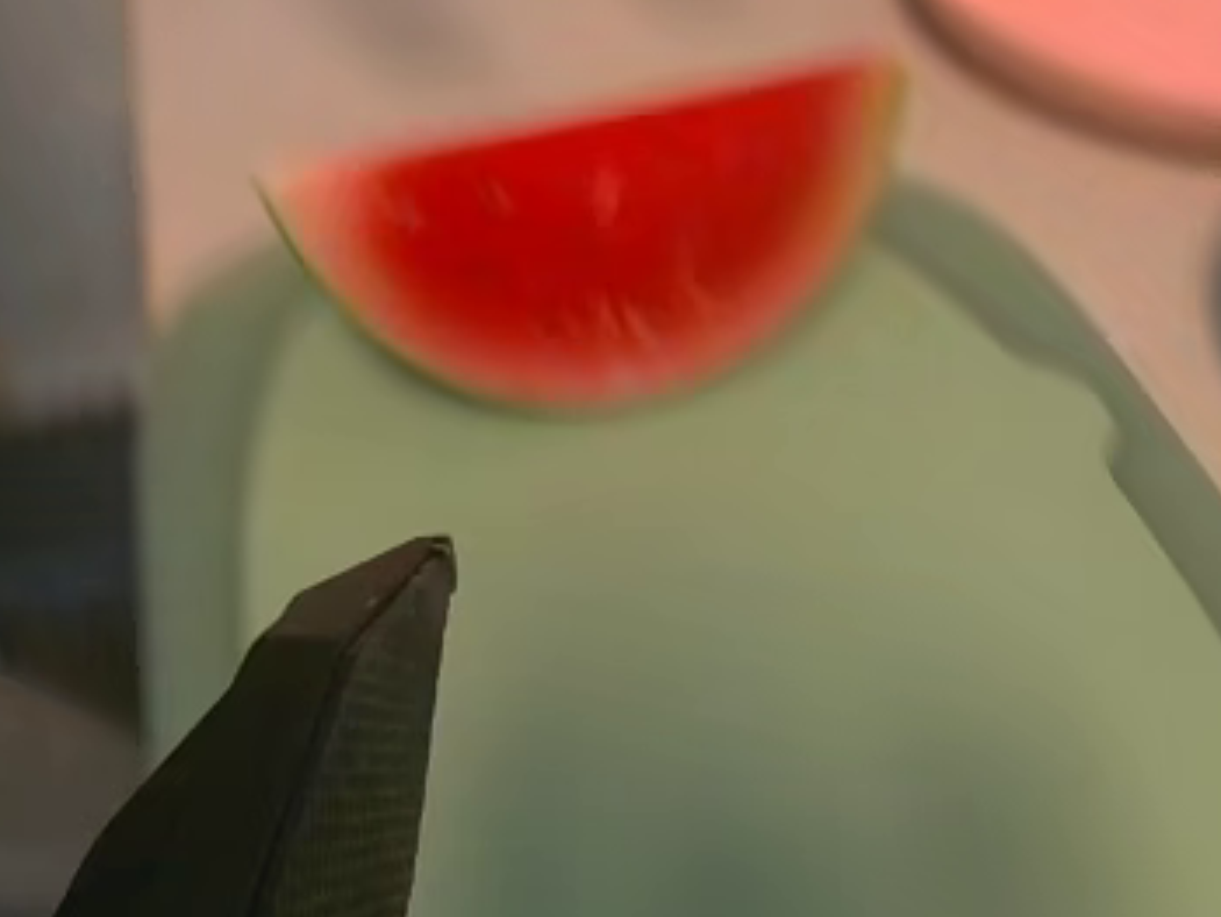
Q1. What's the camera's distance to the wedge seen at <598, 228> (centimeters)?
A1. 28.4 cm.

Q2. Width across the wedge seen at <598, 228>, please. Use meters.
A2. 0.058 m.

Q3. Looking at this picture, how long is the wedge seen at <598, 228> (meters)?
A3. 0.113 m.

